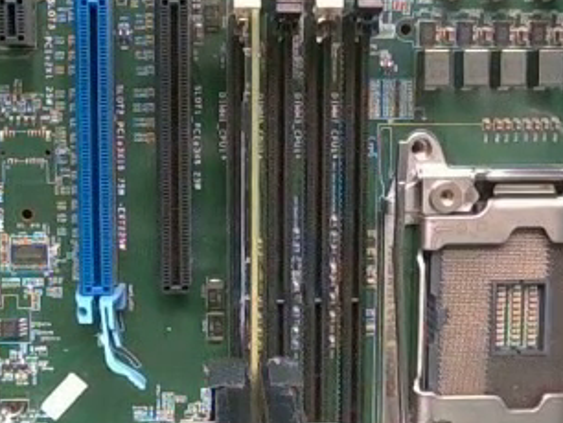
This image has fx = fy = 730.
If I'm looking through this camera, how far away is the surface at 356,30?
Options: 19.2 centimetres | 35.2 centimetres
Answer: 19.2 centimetres
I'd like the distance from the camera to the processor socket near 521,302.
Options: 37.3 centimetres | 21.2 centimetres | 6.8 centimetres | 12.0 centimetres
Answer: 21.2 centimetres
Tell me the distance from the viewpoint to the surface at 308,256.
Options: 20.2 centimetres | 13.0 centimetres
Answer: 20.2 centimetres
